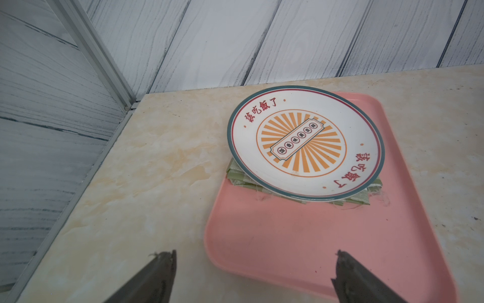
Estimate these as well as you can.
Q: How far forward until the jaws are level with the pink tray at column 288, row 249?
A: About 50 mm.
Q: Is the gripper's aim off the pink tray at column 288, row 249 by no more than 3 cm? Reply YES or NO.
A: NO
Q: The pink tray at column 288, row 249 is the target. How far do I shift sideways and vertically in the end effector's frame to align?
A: 40 mm to the right, 62 mm down.
